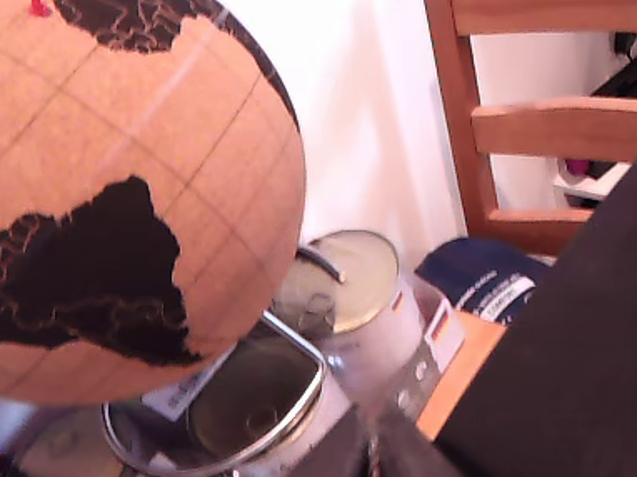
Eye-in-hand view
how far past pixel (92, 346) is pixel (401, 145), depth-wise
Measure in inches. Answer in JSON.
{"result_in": 20.5}

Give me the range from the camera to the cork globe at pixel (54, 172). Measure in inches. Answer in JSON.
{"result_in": 12.1}

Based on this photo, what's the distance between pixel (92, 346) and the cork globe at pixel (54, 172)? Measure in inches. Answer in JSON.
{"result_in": 3.2}

